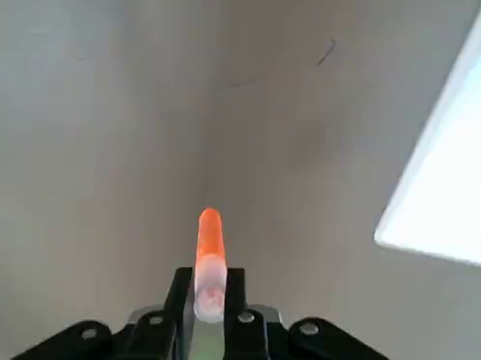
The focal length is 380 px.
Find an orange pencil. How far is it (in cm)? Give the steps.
Location: (209, 243)
Edge pixels: (195, 264), (226, 266)
Apparent span = sqrt((226 - 195)^2 + (266 - 264)^2) = 31 px
Real span ≈ 1.3 cm
Depth = focal length * real span / apparent span = 380 * 1.3 / 31 = 15.9 cm
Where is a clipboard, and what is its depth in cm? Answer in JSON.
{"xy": [474, 152], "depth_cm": 28.9}
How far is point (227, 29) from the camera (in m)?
0.270
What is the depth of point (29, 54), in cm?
30.5
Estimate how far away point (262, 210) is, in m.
0.356
